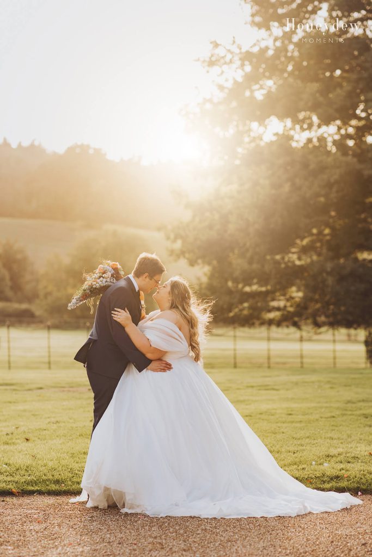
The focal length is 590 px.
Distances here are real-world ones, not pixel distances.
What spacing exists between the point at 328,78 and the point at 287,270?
7.28 metres

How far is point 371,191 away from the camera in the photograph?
2191 centimetres

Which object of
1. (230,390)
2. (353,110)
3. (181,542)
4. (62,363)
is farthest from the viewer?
(62,363)

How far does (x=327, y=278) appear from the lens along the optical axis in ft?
66.7

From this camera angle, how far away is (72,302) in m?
6.00

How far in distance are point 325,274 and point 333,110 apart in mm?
5672

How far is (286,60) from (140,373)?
1965cm

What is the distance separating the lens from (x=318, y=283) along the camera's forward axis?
20906 millimetres

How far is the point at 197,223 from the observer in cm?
2489

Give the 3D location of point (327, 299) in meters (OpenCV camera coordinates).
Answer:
(5.16, 0.78, 21.55)

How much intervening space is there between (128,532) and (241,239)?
18.5 metres

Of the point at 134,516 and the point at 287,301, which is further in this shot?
the point at 287,301

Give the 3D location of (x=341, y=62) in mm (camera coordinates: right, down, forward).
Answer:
(5560, -7727, 21109)

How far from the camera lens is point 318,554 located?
421cm

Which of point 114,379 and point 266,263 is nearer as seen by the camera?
point 114,379

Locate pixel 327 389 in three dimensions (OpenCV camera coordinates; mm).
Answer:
(3643, 2862, 15273)

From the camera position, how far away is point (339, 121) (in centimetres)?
2203

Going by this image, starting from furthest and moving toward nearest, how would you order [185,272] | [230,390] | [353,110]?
[185,272] > [353,110] > [230,390]

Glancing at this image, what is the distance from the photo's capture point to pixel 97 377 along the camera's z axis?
5.80 metres

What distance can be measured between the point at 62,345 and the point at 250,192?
23.4m

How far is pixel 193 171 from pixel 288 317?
24.3ft

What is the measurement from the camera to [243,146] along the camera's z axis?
23750 millimetres

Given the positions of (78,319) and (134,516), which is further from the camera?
(78,319)
